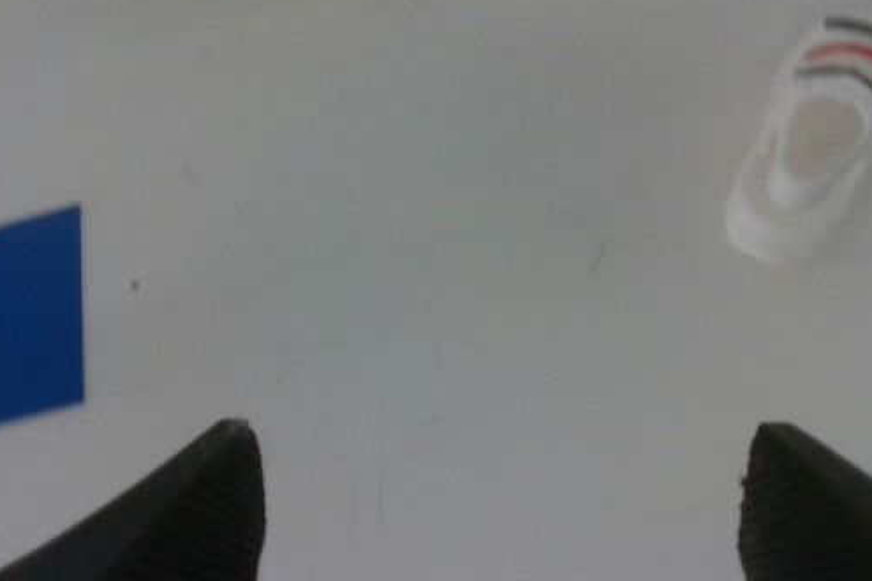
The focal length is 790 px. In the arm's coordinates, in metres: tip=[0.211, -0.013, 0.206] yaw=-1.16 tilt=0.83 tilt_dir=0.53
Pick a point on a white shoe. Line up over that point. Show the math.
White shoe: at (821, 141)
Going straight down, the gripper lands: below the picture
Gap right in the picture ≈ 0.111 m
Gap up in the picture ≈ 0.151 m
Picture right, in the arm's axes = (cos(yaw), sin(yaw)) = (cos(-1.16), sin(-1.16)) = (0.399, -0.917)
Picture up, in the arm's axes = (-sin(yaw), cos(yaw)) = (0.917, 0.399)
Move = gap right × picture right + gap up × picture up = 0.111 × (0.399, -0.917) + 0.151 × (0.917, 0.399) = (0.183, -0.042) m
New position = tip + move = (0.211, -0.013) + (0.183, -0.042) = (0.394, -0.055) m
Distance to move = √(0.183² + (-0.042)²) = 0.188 m
Lined up before moving (within 0.02 m)? 0.188 ≥ 0.02, so no
